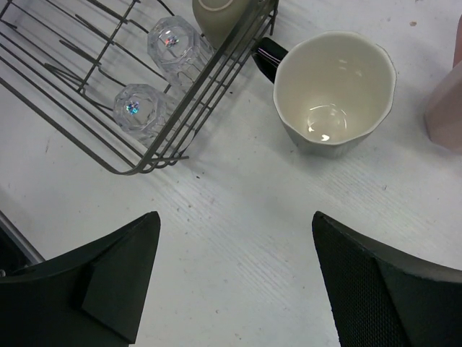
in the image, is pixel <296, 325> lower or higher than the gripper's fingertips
Lower

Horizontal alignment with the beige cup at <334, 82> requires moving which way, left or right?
Right

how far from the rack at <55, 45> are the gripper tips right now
42.0 centimetres

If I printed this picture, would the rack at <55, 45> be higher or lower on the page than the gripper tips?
Higher

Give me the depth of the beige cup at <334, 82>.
22.2 centimetres

